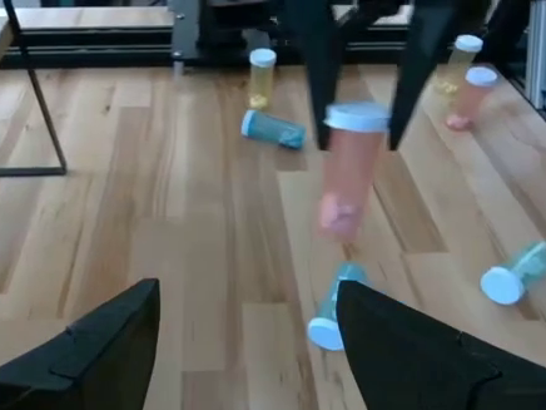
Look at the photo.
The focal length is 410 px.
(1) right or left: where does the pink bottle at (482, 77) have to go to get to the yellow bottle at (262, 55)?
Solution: left
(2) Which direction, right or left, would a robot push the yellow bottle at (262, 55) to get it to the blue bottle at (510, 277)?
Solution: right
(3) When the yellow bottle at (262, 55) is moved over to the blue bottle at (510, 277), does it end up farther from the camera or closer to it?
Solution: closer
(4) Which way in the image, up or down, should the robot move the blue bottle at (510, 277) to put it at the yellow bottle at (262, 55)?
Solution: up
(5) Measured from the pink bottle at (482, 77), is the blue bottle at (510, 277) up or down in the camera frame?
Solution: down
